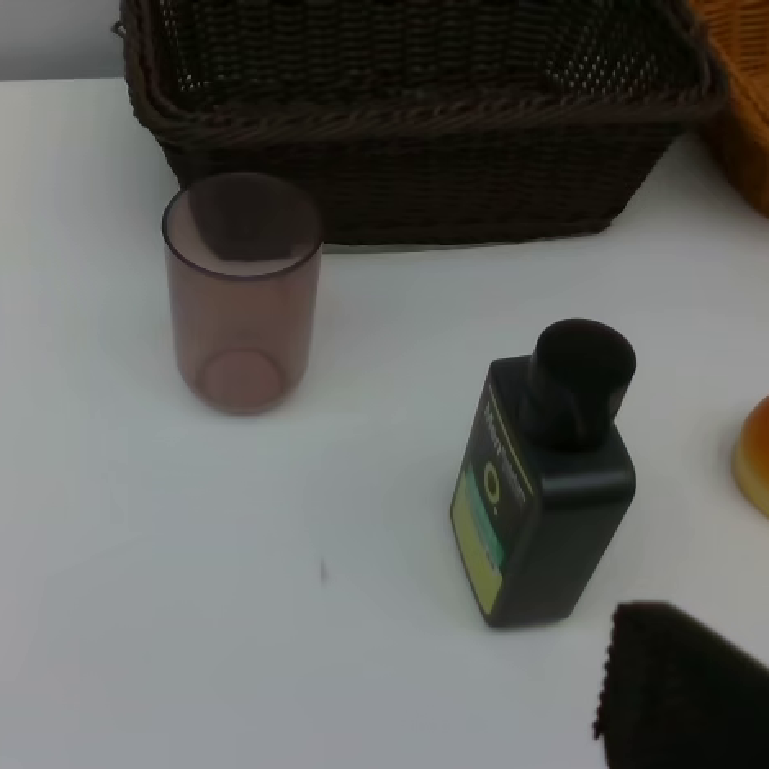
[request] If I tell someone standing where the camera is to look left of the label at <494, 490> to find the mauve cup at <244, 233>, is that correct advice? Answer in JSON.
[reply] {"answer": "yes"}
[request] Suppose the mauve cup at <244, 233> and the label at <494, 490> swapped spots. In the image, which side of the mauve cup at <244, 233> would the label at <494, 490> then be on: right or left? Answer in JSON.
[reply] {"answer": "left"}
